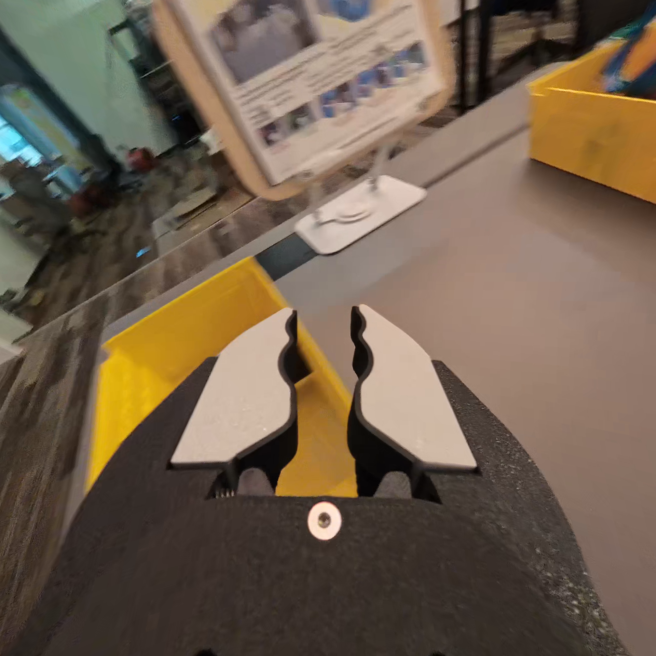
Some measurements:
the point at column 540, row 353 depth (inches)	11
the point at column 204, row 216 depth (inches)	112
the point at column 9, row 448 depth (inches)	64
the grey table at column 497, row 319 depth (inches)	12
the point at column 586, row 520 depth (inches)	8
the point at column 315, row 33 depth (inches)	13
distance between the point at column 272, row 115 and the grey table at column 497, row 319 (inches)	15
